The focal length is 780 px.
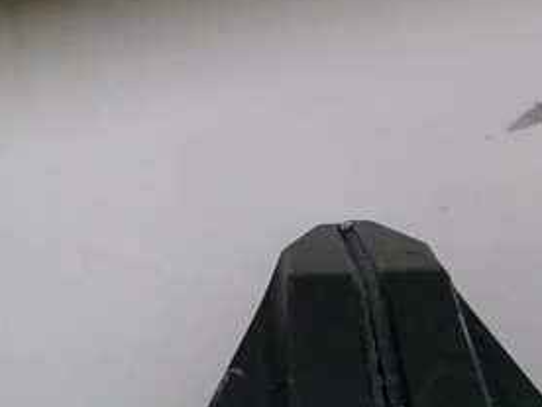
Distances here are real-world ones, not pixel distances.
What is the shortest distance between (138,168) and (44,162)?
0.045 feet

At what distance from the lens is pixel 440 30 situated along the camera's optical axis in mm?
114

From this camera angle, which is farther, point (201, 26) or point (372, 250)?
point (201, 26)

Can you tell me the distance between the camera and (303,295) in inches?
2.92

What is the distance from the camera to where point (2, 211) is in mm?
109

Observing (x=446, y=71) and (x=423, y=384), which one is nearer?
(x=423, y=384)

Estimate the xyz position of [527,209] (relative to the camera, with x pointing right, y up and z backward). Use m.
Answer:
(0.036, -0.001, -0.108)

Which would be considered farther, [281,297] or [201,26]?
[201,26]

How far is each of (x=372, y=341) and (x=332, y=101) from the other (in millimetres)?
49

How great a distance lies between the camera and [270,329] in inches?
2.95

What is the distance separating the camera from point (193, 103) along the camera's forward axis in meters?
0.112

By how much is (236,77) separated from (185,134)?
1.1cm

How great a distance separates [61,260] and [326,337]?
5.0 centimetres

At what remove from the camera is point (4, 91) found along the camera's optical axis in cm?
11.3

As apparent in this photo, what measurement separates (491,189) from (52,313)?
63 millimetres

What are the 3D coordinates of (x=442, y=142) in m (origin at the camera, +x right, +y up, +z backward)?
(0.025, 0.009, -0.110)

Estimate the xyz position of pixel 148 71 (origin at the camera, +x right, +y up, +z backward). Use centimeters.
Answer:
(-1.8, 1.9, -11.3)

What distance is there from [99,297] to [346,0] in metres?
0.056

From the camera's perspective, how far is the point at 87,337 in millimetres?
104

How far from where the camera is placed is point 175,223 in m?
0.107

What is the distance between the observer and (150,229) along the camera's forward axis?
10.7cm
